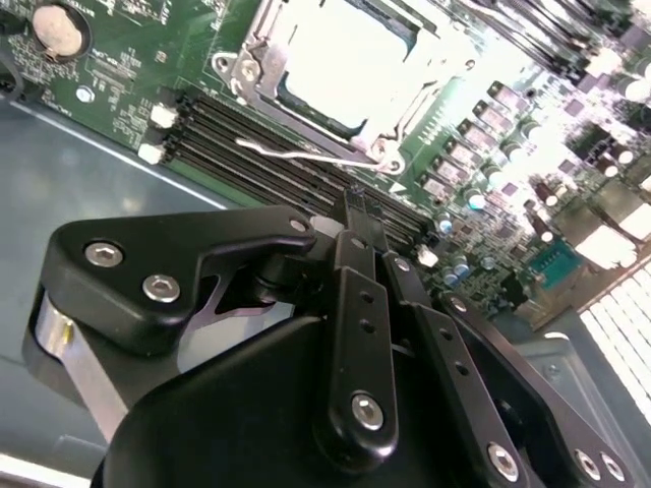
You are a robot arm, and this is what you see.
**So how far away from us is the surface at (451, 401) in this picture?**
73 millimetres

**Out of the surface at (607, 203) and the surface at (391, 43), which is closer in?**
the surface at (391, 43)

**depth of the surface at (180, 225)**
90 millimetres

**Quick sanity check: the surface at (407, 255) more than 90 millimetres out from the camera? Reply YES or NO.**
YES

